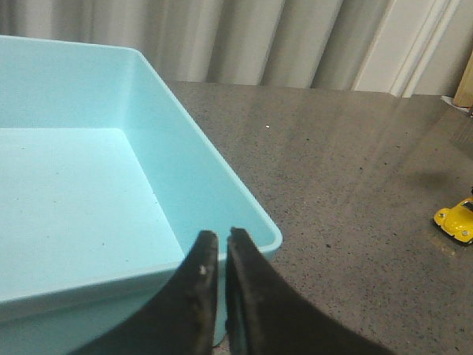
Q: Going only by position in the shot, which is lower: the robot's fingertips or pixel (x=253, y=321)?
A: In the shot, pixel (x=253, y=321) appears lower than the robot's fingertips.
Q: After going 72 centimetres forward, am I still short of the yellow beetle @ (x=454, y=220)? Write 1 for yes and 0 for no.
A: 0
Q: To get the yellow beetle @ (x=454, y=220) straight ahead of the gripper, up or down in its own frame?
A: Move the gripper down.
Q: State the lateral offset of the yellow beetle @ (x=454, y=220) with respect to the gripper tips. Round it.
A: Estimate: 11 inches right.
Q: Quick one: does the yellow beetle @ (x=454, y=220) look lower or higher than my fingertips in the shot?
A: The yellow beetle @ (x=454, y=220) is higher in the shot.
